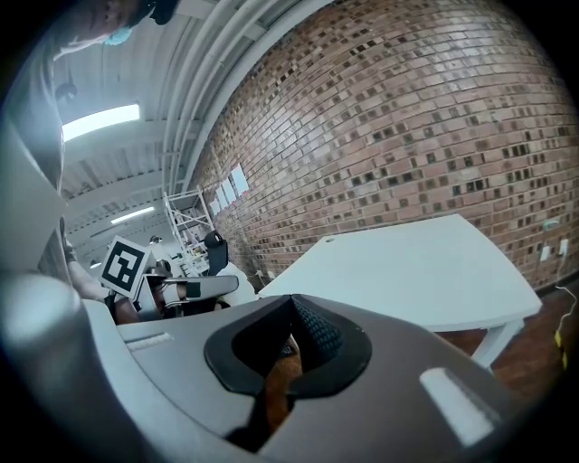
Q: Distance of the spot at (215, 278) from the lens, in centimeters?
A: 17.5 cm
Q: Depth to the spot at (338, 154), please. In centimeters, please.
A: 70.5 cm
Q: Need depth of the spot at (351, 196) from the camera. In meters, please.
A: 0.748 m
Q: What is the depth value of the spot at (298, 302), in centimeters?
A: 9.4 cm
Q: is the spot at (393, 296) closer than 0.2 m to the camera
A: Nope
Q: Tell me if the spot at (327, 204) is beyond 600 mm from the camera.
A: Yep
